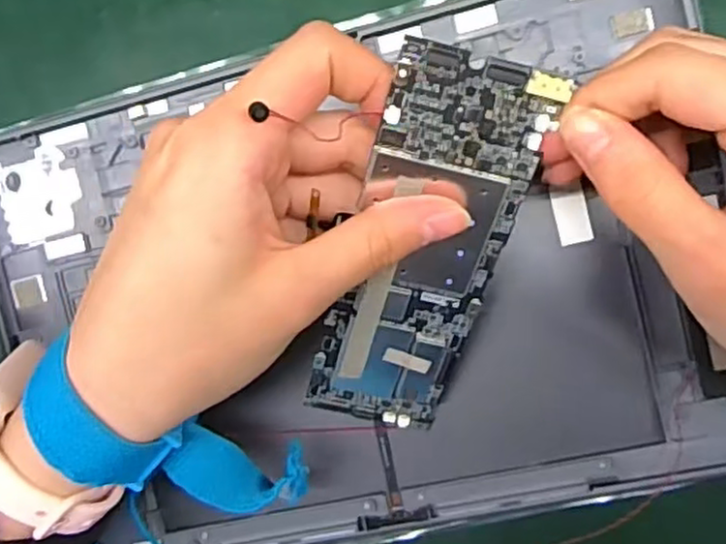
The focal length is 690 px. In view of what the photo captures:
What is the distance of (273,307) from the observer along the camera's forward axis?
6.89 inches

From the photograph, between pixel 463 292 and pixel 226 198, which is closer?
pixel 226 198

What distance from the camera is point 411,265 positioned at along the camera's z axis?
206 millimetres

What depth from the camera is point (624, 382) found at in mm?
232

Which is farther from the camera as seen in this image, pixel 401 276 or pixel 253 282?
pixel 401 276

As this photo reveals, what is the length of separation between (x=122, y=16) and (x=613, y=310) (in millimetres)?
215

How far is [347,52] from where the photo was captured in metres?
0.174

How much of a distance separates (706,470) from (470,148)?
0.435ft

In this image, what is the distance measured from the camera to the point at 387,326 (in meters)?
0.217

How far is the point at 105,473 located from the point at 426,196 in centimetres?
11.5

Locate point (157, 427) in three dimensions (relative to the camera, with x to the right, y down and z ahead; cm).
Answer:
(-5.4, 4.1, 18.1)

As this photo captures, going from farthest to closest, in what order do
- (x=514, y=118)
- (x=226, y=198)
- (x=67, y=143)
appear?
(x=67, y=143), (x=514, y=118), (x=226, y=198)

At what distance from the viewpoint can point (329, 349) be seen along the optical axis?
0.223 meters

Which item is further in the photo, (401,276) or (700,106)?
(401,276)

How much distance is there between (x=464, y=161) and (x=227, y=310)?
7.5 cm

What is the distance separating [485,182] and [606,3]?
0.081 meters

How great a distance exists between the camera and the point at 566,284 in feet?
0.766

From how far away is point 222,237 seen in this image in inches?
6.42

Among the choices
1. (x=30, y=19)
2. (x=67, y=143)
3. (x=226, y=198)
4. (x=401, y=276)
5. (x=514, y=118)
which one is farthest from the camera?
(x=30, y=19)

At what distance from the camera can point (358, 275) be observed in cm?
18.4

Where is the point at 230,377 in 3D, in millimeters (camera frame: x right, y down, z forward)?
(-35, 28, 181)

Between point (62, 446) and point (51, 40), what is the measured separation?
0.582 feet

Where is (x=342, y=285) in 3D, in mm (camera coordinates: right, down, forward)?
(-6, 3, 183)
